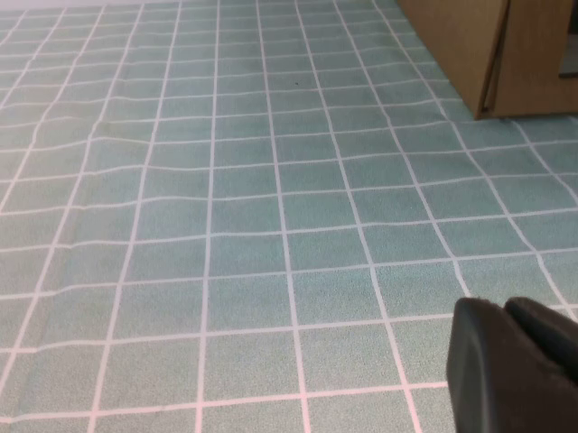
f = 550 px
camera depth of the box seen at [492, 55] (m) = 0.37
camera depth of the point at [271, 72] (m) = 0.47
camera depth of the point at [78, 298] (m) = 0.28
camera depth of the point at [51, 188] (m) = 0.35
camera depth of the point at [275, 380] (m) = 0.24
